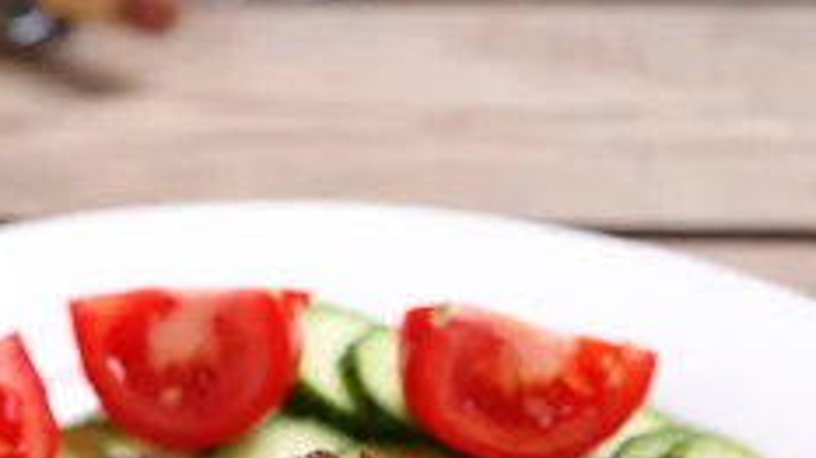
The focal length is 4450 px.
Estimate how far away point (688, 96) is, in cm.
113.8
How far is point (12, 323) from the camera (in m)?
0.942
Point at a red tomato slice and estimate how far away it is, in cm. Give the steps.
Location: (516, 386)
Endpoints: (400, 368), (635, 407)
Size in pixels = sqrt((635 - 400)^2 + (407 - 368)^2) = 238 px
True size ≈ 4.8 cm
Distance from the camera = focal length * true size / size in pixels = 4450 * 4.8 / 238 = 89.7 cm
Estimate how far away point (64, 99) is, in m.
1.130
